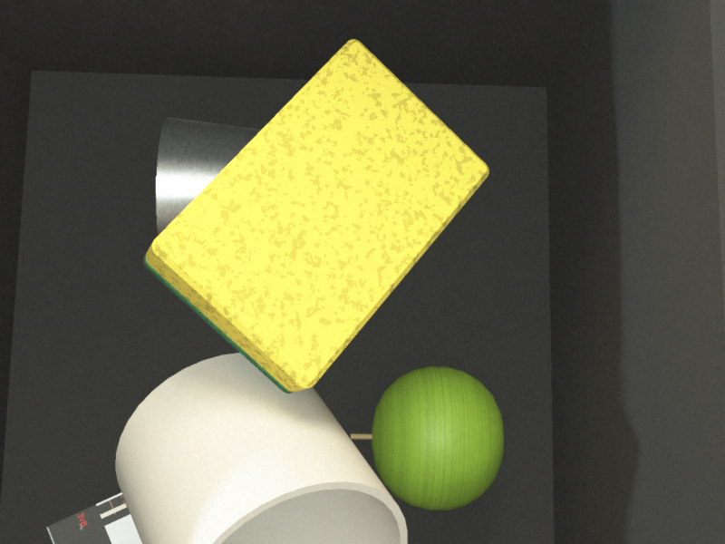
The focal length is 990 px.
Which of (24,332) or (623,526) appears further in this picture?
(24,332)

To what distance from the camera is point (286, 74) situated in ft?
1.72

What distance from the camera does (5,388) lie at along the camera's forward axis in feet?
1.62

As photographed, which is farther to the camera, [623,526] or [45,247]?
[45,247]

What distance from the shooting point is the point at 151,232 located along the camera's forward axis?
0.51 meters

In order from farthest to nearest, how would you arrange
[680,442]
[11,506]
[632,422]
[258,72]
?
[258,72] → [11,506] → [632,422] → [680,442]

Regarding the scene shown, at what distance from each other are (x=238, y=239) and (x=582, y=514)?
215 millimetres

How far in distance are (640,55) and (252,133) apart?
7.16 inches

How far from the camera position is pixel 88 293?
0.51 meters

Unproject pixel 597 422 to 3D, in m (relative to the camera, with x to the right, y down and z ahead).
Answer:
(0.102, 0.065, 0.429)

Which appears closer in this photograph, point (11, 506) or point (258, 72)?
point (11, 506)

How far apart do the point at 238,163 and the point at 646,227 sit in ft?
0.50

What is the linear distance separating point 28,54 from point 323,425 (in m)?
0.27

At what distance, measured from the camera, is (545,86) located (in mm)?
537

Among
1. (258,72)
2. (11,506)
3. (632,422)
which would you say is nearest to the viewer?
(632,422)

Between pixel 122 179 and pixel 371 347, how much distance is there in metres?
0.16

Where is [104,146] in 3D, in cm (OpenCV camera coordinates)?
(-13.6, -6.6, 52.0)

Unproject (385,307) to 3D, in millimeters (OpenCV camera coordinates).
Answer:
(12, 19, 514)

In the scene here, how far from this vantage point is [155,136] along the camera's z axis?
52.2cm

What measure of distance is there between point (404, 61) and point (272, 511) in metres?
0.23

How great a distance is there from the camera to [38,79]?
524mm

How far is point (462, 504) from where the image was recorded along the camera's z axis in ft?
1.50

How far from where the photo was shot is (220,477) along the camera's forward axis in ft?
1.08
